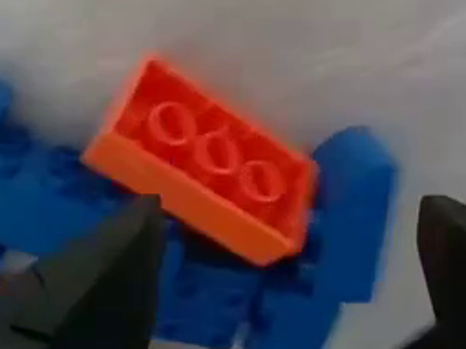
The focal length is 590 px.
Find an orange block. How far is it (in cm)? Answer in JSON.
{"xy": [205, 158], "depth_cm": 16.4}
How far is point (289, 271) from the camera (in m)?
0.183
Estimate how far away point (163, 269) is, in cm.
17.2
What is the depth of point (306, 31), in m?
0.183
